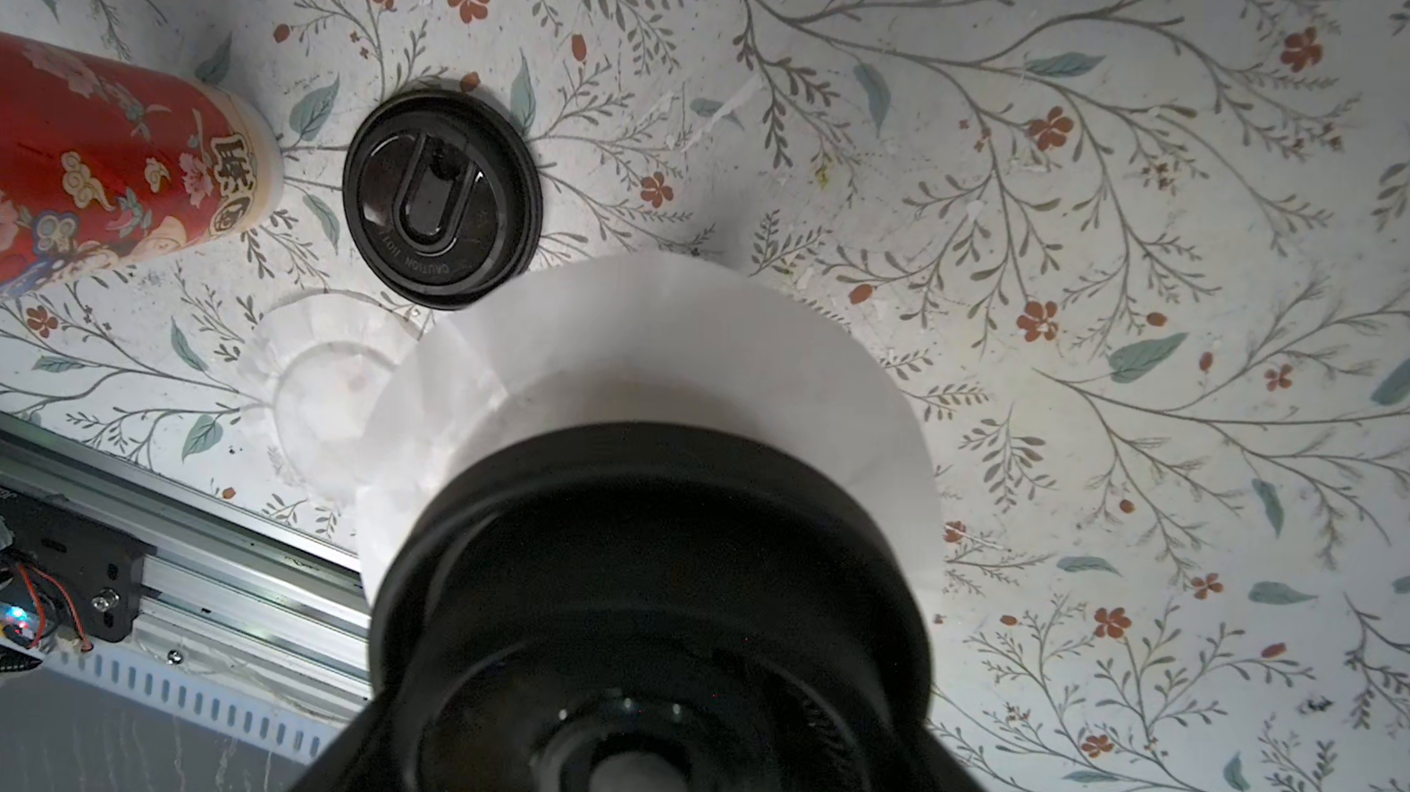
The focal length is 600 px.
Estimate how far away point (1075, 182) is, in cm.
25.5
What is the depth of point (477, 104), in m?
0.26
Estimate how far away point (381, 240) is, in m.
0.27
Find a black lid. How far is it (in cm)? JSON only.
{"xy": [440, 179], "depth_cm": 25.7}
